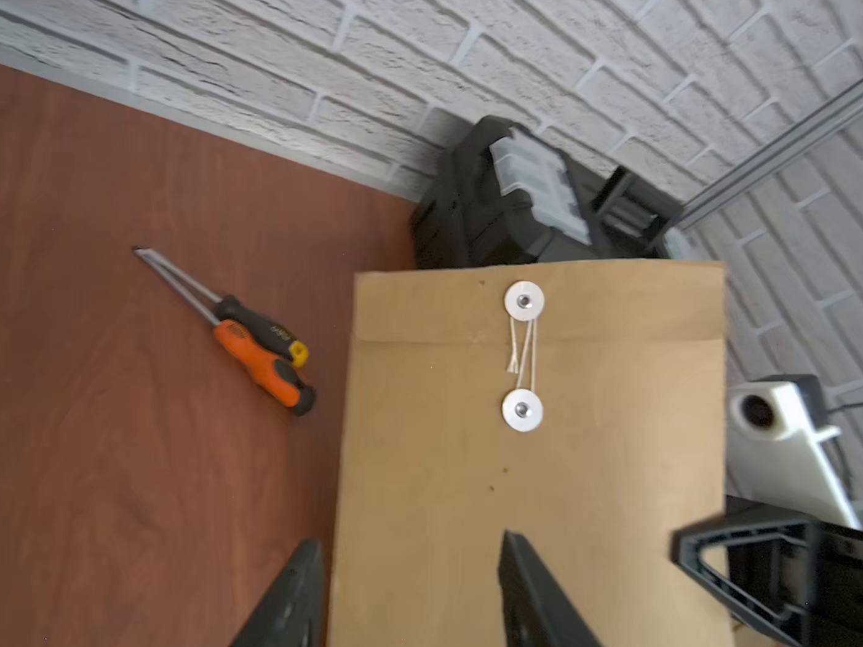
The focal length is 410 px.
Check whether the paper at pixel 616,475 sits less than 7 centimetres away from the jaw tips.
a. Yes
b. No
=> b
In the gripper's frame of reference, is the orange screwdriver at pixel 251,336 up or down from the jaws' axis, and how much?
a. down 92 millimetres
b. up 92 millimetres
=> a
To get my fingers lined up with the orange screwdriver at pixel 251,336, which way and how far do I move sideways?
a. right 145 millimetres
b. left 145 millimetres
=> b
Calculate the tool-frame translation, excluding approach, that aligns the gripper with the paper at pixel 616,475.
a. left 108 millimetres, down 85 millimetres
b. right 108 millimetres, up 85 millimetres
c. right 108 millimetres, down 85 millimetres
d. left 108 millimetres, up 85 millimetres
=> c
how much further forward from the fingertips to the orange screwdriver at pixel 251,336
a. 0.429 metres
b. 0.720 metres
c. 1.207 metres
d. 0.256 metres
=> d
